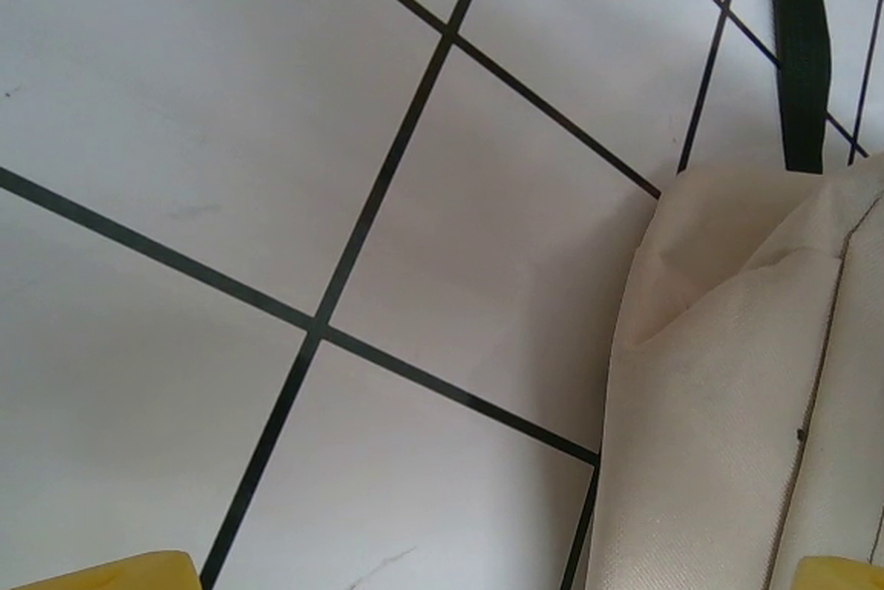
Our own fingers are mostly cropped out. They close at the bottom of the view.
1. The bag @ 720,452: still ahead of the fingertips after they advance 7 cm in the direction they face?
no
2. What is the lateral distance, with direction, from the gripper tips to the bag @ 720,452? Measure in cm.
5.5 cm to the right
